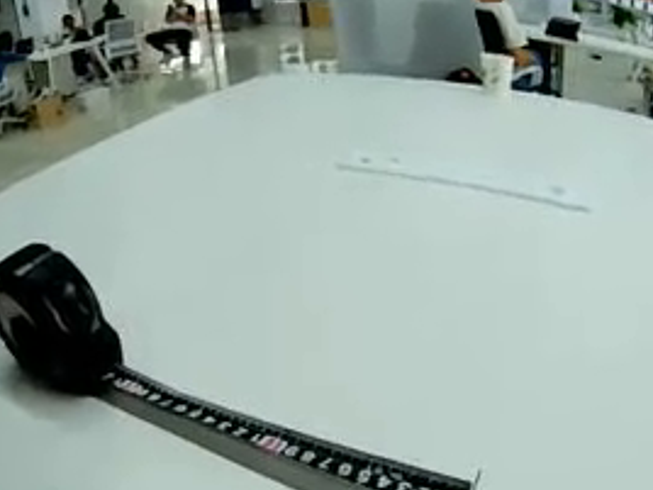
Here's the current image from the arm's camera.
Q1. Looking at this photo, what's the depth of the surface at (40, 447)?
A: 24.3 cm
B: 16.6 cm
A1. A

Q2. The surface at (300, 76) closer than 70 cm to the lens?
A: Yes
B: No
A2. B

Q3. depth from camera for the surface at (40, 437)
A: 25.0 cm
B: 41.7 cm
C: 15.0 cm
A3. A

Q4. Can you tell how far the surface at (47, 81) is from the camera?
A: 426.7 cm
B: 861.0 cm
C: 104.8 cm
D: 211.5 cm
A4. A

Q5. Check: the surface at (600, 369) nearer than 20 cm to camera?
A: No
B: Yes
A5. A

